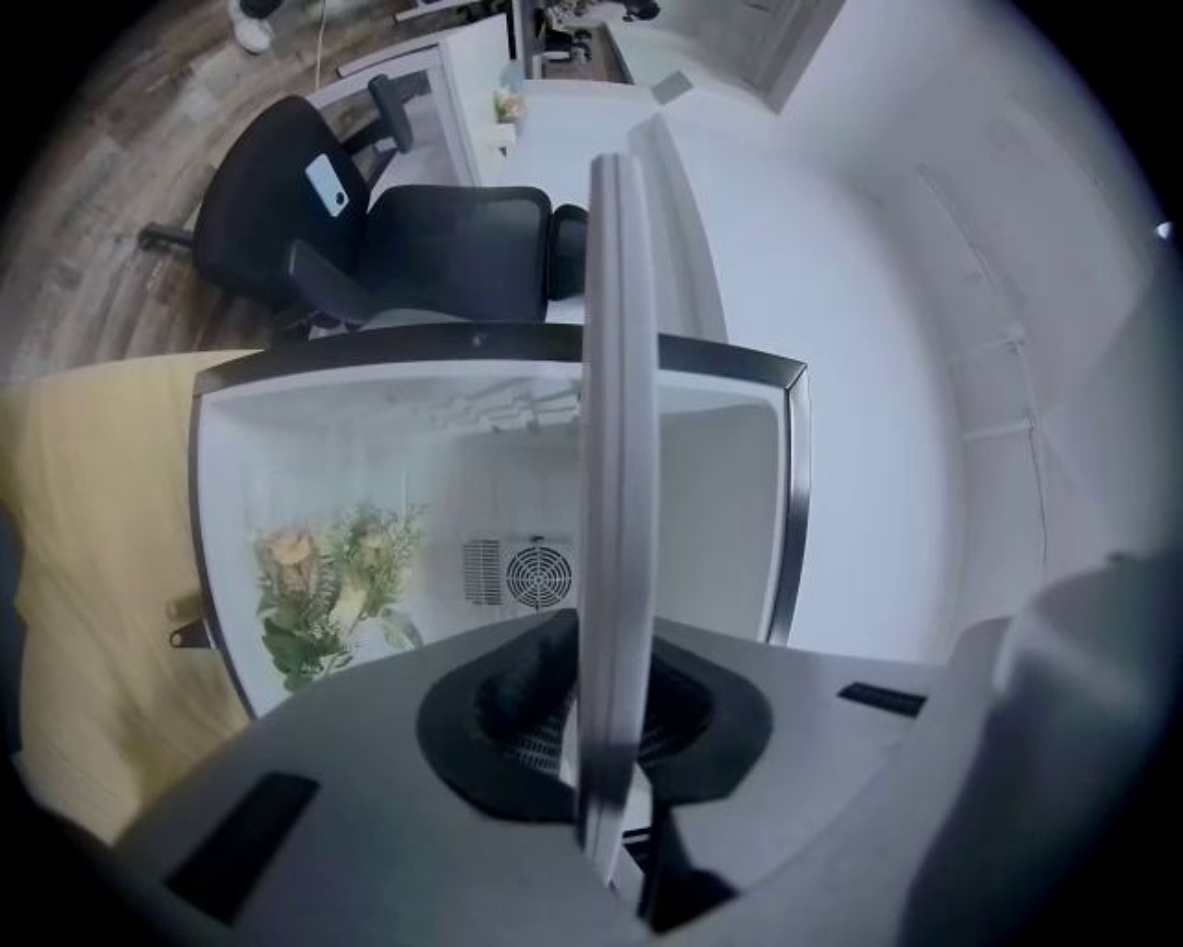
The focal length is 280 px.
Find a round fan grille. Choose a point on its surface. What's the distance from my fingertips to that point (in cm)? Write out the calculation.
Where the fingertips would meet: pixel (609, 601), depth ≈ 11.0 cm
Round fan grille: pixel (536, 578), depth ≈ 32.7 cm
Forward = object depth - fingertip depth = 32.7 - 11.0 = 21.7 cm
Right of the fingertips ≈ -7.3 cm
Down from the fingertips ≈ 7.5 cm
Distance = √(forward² + right² + down²) = √(21.7² + (-7.3)² + 7.5²) = 24.1 cm
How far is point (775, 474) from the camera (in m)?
0.147
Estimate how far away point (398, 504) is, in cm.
31.0
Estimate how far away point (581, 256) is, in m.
0.673
